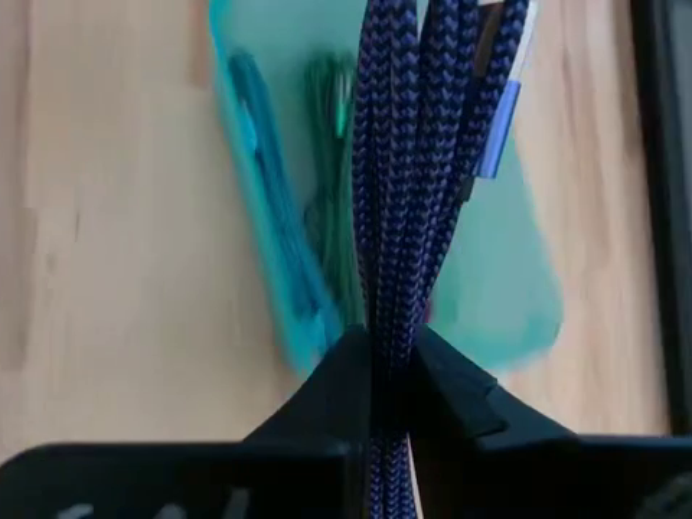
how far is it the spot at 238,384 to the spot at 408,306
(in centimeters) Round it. 17 centimeters
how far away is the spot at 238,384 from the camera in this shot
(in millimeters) 229 millimeters
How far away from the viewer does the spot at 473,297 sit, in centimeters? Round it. 28 centimeters
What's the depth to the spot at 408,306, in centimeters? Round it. 8 centimeters
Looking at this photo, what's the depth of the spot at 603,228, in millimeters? 321 millimeters
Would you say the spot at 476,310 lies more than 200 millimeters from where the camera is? yes
